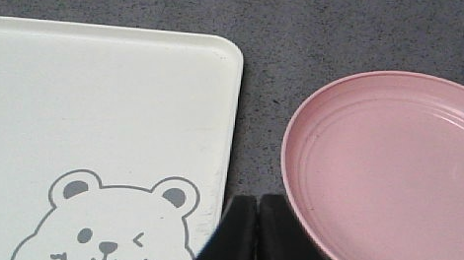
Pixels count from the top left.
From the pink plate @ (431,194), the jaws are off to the left as seen in the photo.
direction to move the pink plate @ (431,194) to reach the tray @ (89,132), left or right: left
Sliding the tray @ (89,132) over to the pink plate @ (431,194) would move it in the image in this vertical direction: down.
